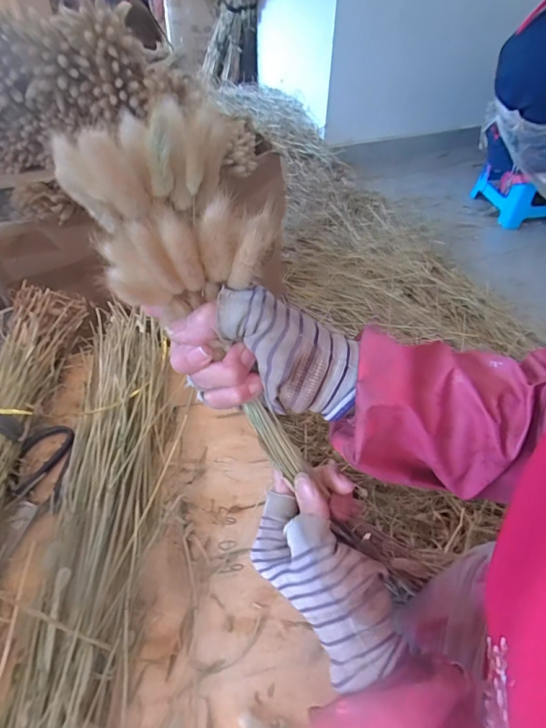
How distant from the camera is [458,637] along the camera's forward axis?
0.33 meters

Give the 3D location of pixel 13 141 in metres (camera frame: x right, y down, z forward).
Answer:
(-0.455, -0.390, 0.766)

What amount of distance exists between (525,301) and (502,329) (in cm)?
27.6

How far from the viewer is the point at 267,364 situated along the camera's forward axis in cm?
26.8

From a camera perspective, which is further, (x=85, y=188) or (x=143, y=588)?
(x=143, y=588)

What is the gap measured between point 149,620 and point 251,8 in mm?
2622

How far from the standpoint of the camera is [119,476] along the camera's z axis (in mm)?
433

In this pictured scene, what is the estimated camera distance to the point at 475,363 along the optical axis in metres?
0.33

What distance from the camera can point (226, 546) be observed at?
17.11 inches

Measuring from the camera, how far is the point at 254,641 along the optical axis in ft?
1.25

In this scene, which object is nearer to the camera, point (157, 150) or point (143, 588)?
point (157, 150)

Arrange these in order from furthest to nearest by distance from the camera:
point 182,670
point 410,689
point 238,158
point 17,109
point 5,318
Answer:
1. point 238,158
2. point 17,109
3. point 5,318
4. point 182,670
5. point 410,689

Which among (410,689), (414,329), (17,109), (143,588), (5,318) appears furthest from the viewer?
(414,329)

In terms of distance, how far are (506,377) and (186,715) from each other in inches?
13.99

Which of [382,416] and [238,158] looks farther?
[238,158]

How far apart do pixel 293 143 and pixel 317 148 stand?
0.12m

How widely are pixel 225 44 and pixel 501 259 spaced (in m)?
1.83

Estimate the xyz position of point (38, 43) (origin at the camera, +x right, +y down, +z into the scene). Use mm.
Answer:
(-353, -483, 658)

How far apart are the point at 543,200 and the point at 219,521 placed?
1930 mm

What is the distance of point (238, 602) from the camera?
1.312 feet

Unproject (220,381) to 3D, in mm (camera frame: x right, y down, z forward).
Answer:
(-33, 11, 274)

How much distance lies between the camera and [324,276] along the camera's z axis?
149.5cm

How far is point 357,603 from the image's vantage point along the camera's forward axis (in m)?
0.27
